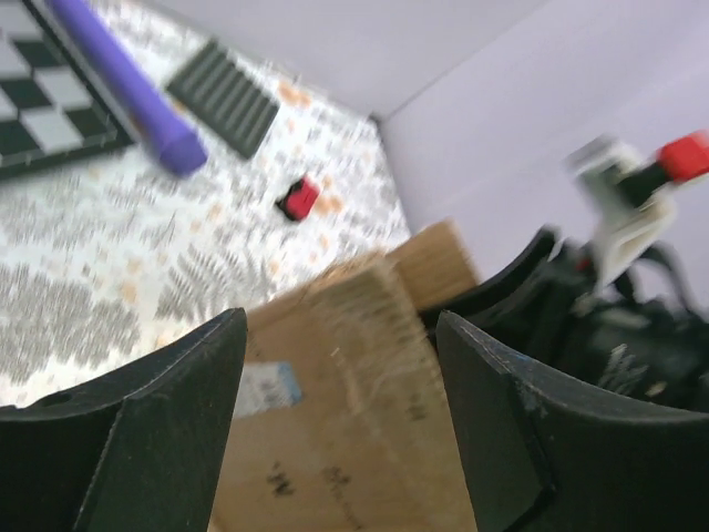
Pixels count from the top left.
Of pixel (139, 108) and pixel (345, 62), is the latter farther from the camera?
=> yes
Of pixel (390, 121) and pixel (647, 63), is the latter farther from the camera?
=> no
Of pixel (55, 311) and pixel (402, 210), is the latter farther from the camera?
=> yes
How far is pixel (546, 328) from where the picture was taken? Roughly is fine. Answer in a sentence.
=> Pixel (546, 328) lies at roughly 22 cm from the camera.
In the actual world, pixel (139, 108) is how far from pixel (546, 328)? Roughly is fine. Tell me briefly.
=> Straight-line distance, pixel (139, 108) to pixel (546, 328): 44 cm.
